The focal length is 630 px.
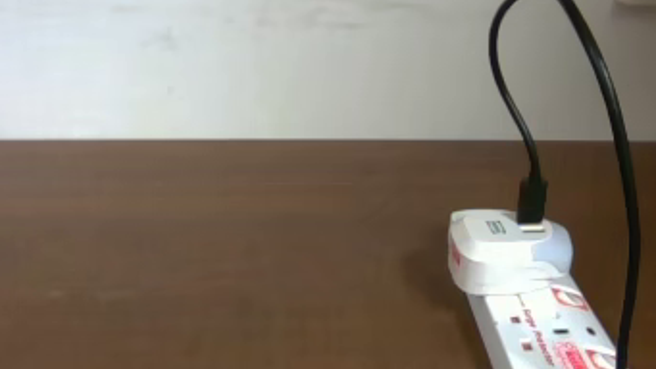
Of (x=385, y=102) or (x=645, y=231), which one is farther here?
(x=385, y=102)

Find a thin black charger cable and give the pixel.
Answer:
(612, 122)

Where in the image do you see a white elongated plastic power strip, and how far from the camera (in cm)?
(555, 358), 31.8 cm

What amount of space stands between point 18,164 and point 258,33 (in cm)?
24.6

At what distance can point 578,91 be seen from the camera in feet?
2.055

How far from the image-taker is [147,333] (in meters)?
0.367

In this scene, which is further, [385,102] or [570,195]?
[385,102]

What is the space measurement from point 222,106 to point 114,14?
0.125m

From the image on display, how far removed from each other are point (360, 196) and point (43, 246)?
24.7cm

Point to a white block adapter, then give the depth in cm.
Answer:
[504, 245], 35.8 cm

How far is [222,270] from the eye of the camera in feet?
1.402

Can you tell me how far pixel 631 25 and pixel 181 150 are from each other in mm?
448

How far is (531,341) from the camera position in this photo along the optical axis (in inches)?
13.00

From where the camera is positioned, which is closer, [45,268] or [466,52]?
[45,268]

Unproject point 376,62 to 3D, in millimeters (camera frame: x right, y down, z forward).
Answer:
(46, -116, 603)

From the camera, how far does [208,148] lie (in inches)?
23.95

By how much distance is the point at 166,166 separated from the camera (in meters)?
0.571

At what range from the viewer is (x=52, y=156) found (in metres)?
0.586

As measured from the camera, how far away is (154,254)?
44.3 cm

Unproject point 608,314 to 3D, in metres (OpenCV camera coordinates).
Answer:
(0.181, 0.084, 0.392)
